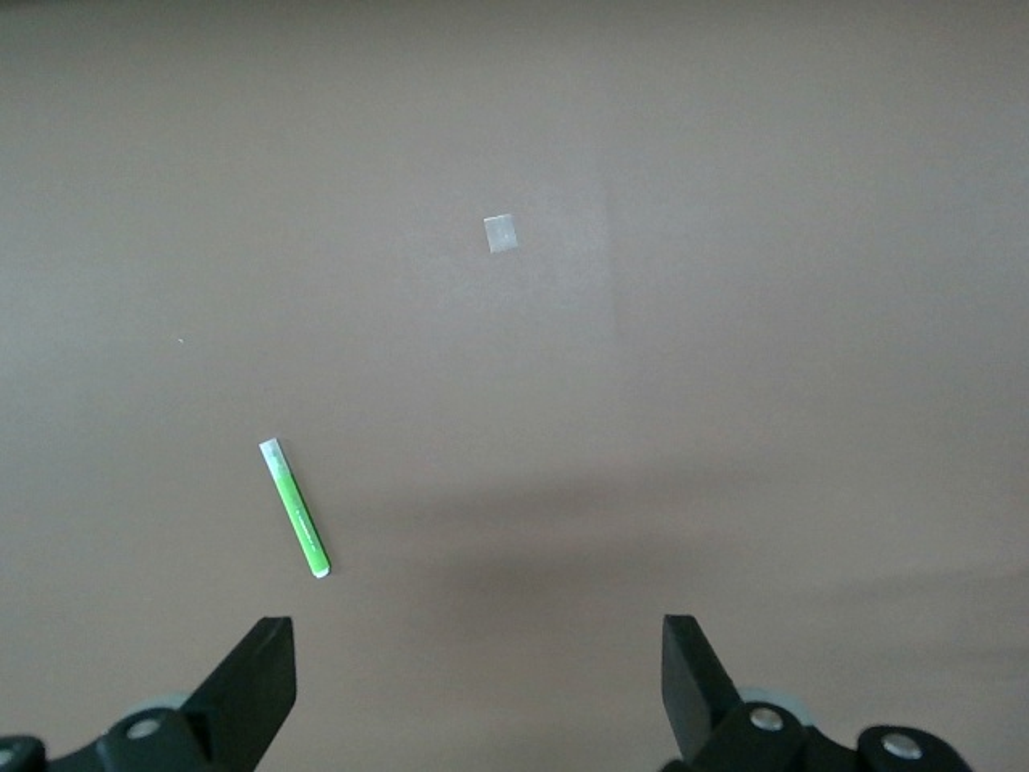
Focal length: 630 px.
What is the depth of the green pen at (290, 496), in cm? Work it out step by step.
Physical size ≈ 13.3 cm
Endpoints: (266, 440), (324, 575)
Size in pixels = √((324 − 266)² + (575 − 440)²) = 147 px
Distance from the camera = focal length × physical size / size in pixels = 630 × 13.3 / 147 = 57.0 cm
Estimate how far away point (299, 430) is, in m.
0.561
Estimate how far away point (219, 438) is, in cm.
56.5
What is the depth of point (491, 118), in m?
0.531
